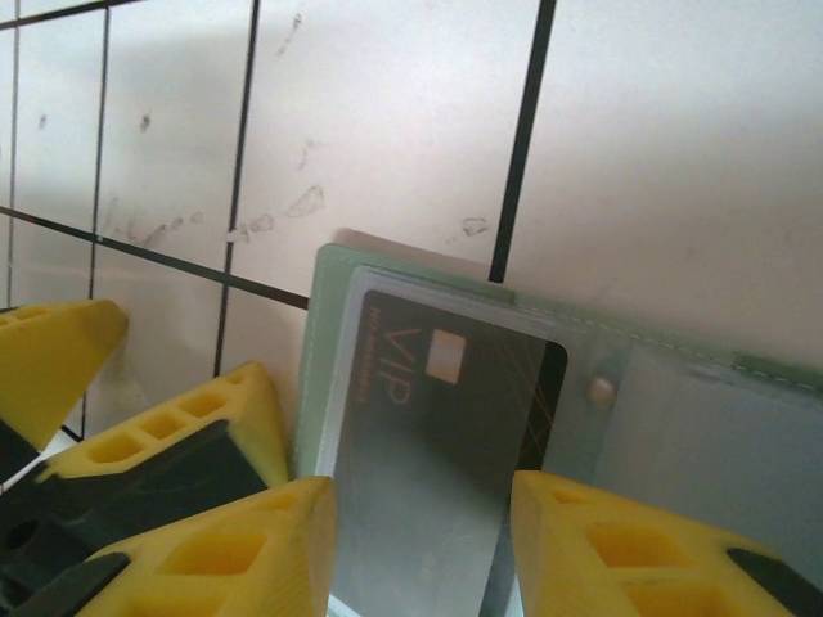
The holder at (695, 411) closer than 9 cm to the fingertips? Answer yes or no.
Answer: Yes.
